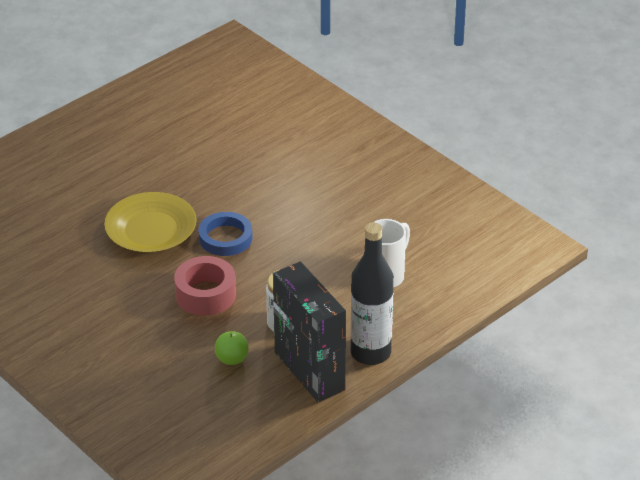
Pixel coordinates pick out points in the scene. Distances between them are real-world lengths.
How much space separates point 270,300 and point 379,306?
22.5 cm

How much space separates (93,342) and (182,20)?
204.8cm

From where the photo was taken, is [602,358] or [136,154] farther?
[602,358]

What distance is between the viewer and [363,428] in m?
4.140

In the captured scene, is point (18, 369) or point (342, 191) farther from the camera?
point (342, 191)

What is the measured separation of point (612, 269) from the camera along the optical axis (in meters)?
4.534

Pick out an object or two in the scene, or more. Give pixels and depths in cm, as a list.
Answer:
- box [309, 331]: 325.5 cm

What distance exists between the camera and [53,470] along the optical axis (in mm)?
4048

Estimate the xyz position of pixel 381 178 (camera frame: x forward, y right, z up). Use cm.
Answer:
(381.8, 12.6, 12.6)

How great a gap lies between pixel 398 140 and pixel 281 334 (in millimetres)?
700

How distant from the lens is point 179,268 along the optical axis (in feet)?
11.616

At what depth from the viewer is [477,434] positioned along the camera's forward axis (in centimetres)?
412.6

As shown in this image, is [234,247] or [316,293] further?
[234,247]

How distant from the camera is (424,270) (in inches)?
142.00

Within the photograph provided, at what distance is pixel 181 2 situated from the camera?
5.403 meters

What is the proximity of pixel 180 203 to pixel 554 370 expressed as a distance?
1053 millimetres

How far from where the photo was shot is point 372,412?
417.6cm

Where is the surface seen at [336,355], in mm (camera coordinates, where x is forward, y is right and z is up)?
(3290, 29, -205)
